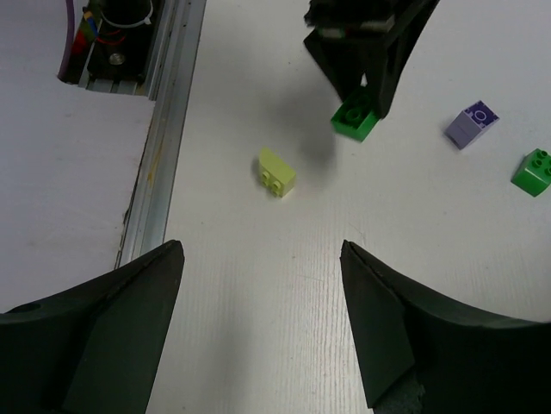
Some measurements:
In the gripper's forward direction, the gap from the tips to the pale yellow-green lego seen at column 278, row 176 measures 16.9 cm.
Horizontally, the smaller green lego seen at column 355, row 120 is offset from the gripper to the right.
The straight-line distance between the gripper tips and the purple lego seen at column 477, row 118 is 35.3 cm.
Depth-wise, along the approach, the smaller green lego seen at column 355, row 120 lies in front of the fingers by 17.7 cm.
